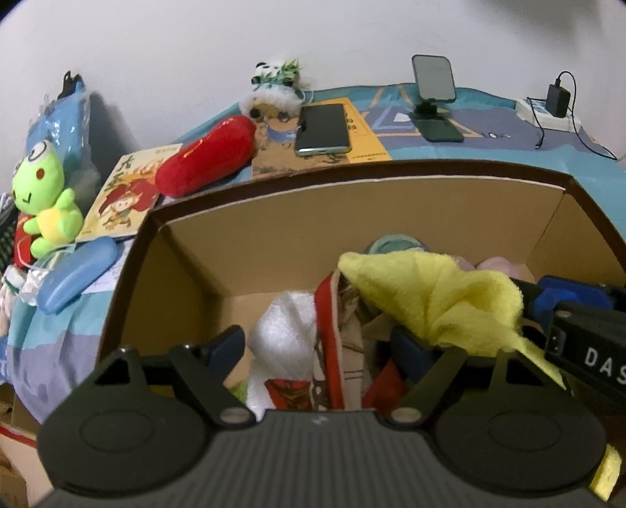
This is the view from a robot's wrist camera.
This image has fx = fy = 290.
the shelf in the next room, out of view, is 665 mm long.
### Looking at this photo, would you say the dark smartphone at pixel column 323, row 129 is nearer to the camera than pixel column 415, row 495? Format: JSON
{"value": false}

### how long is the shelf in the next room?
665 mm

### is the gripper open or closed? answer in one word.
open

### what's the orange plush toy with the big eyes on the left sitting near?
the plush toy with the big eyes is actually green, and it's sitting near a blue oval object.

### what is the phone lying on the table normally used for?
it's normally used for making calls, sending messages and using apps.

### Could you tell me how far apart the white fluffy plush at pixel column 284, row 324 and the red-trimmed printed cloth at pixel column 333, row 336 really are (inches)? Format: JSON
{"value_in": 1.5}

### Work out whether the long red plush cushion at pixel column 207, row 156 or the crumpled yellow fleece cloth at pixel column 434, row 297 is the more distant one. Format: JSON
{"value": "long red plush cushion"}

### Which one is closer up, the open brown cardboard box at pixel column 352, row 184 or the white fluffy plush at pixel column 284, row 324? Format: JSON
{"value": "white fluffy plush"}

